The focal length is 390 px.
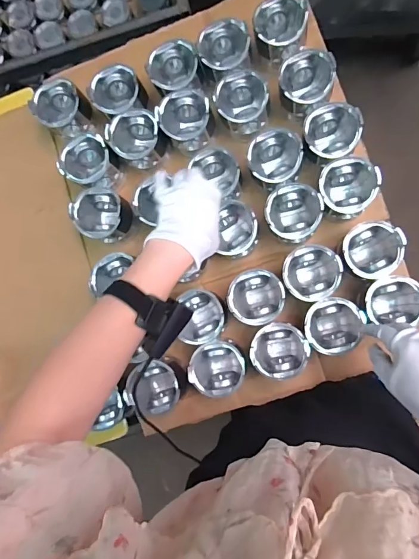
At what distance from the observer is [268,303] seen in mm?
625

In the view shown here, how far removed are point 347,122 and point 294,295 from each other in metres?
0.28

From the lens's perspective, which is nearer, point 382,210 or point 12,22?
point 382,210

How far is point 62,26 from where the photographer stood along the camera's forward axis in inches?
49.13

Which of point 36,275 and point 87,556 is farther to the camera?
point 36,275

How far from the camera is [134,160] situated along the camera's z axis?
64.0cm

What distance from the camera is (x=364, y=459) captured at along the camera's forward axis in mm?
305

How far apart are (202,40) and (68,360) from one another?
0.53 m

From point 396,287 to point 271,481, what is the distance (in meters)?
0.36

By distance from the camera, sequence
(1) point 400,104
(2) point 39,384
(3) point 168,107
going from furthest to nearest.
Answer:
(1) point 400,104, (3) point 168,107, (2) point 39,384

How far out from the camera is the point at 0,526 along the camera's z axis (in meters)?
0.26

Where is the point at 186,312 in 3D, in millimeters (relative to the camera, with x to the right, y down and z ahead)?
(-26, 39, 464)

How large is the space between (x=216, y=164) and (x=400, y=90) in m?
1.12

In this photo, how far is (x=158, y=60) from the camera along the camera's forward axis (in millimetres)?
639

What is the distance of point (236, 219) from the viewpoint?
2.088 ft

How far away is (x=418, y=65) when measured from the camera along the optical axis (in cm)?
132.9

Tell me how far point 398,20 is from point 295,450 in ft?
4.32

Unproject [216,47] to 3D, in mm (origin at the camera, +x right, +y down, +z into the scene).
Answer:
(12, -375, 644)

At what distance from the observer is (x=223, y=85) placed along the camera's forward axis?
615mm

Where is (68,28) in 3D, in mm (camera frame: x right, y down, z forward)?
(-428, -768, 1246)

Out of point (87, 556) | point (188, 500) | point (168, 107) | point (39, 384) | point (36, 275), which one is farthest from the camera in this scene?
point (36, 275)

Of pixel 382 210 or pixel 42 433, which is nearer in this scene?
pixel 42 433

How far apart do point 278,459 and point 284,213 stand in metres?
0.40
